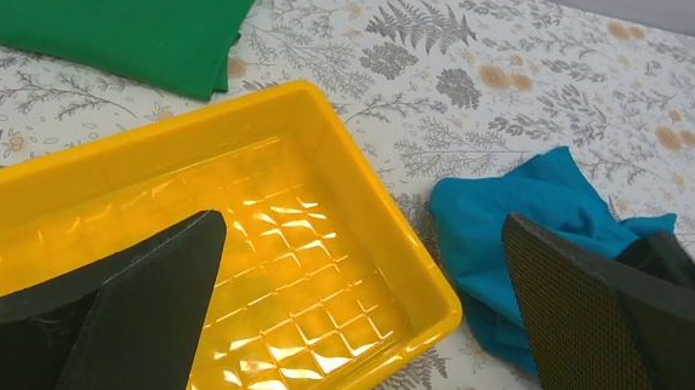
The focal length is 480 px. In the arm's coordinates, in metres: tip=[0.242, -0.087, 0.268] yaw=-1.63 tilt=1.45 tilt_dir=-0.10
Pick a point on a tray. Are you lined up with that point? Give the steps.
Tray: pixel (315, 316)
Spot straight below the gripper: (258, 365)
Gap right in the image: about 0.041 m
Gap up in the image: about 0.039 m
Image right, in the arm's axes = (cos(yaw), sin(yaw)) = (cos(-1.63), sin(-1.63)) = (-0.059, -0.998)
Image up, in the arm's axes = (-sin(yaw), cos(yaw)) = (0.998, -0.059)
Move = gap right * image right + gap up * image up = 0.041 * (-0.059, -0.998) + 0.039 * (0.998, -0.059) = (0.037, -0.043) m
Target = tip + move = (0.242, -0.087) + (0.037, -0.043) = (0.279, -0.130) m
Distance to move = sqrt(0.037^2 + (-0.043)^2) = 0.057 m
Lined up (within 0.02 m)? 0.057 >= 0.02, so no
